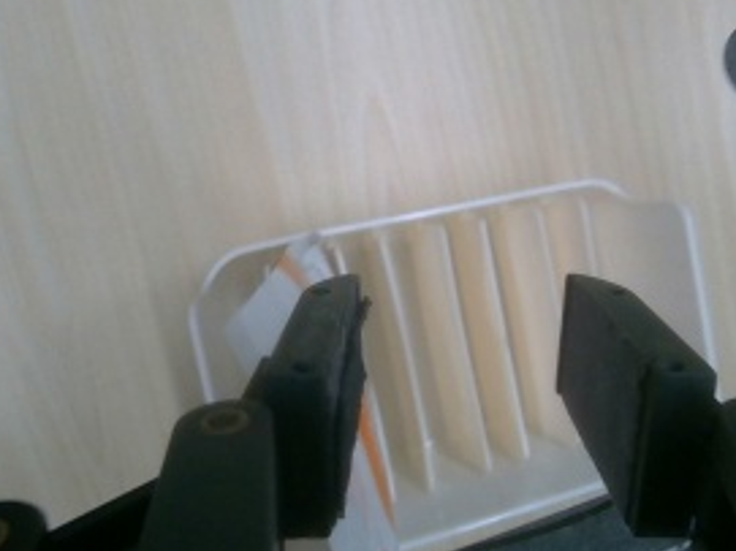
Q: depth from camera for the tray seen at (650, 234)
A: 30 centimeters
Q: Camera-to-spot at (71, 370) range?
A: 32 centimeters
Q: Estimate how far from the lens the spot at (585, 71) is.
A: 36 centimeters
Q: What's the camera depth reading for the spot at (4, 14)?
A: 31 centimeters
